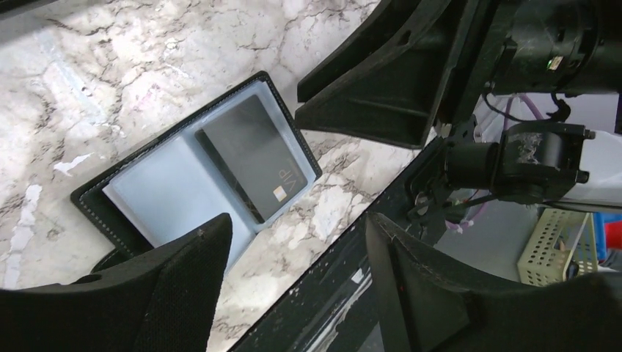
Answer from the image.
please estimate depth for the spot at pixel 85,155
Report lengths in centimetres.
approx. 18.4 cm
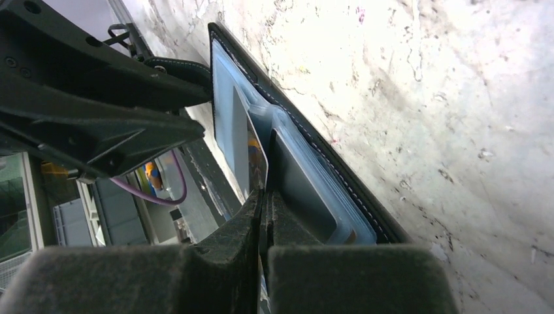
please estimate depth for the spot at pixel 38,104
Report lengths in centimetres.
approx. 14.9 cm
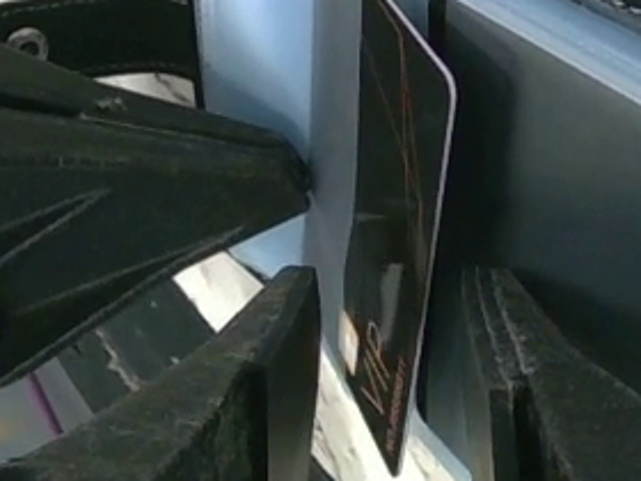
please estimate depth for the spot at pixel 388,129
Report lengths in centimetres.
approx. 15.5 cm
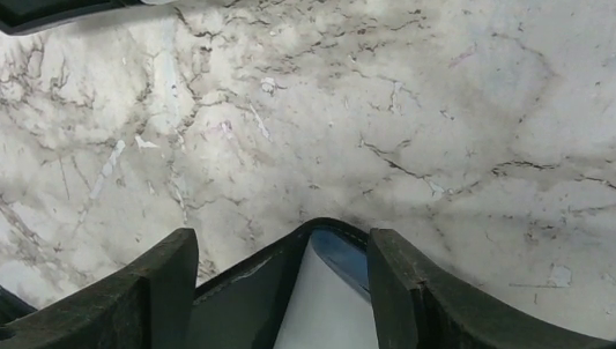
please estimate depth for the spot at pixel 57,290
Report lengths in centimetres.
approx. 39.3 cm
